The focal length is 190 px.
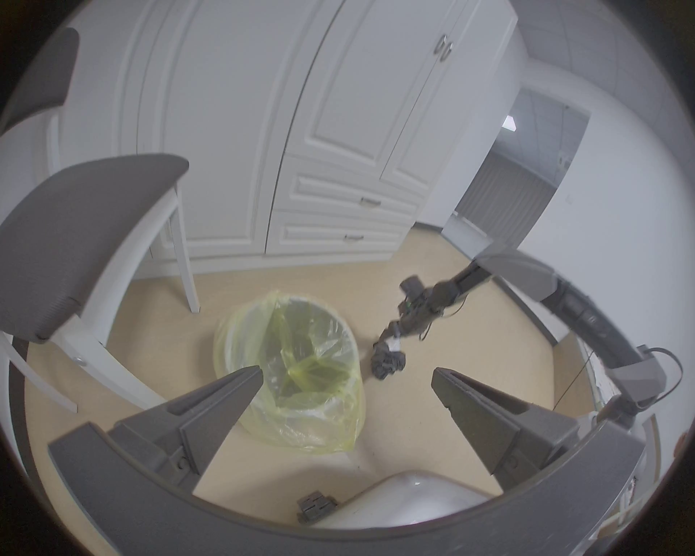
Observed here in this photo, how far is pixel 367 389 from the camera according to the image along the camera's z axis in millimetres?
523

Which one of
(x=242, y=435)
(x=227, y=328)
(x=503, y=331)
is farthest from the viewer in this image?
(x=503, y=331)

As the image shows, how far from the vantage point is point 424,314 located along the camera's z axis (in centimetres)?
42.3

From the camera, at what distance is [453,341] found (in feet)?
2.733

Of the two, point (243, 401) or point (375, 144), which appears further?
point (375, 144)

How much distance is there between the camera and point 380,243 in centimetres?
101.9

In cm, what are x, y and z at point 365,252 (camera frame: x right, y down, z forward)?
(10.6, -14.6, 101.4)

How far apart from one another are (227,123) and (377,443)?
2.995ft

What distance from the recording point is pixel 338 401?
0.815 feet

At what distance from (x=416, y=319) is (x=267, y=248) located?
0.565 m

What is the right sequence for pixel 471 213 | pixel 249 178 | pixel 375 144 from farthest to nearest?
pixel 471 213
pixel 375 144
pixel 249 178

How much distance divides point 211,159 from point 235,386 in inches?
22.00

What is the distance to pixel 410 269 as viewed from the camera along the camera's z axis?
123.5 cm

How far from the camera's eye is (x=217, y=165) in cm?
39.1

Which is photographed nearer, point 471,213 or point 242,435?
point 242,435

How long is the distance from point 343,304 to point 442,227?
2.293 metres

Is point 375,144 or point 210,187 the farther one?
point 375,144

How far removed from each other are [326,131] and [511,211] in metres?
6.740

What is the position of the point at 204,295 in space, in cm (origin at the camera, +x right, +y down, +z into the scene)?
(-47.6, 5.7, 53.8)

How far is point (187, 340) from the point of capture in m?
0.414

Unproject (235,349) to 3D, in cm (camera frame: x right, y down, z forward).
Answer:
(-16.7, 10.7, 25.0)

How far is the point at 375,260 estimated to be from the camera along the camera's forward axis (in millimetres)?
1122

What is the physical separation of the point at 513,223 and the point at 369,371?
22.062 ft
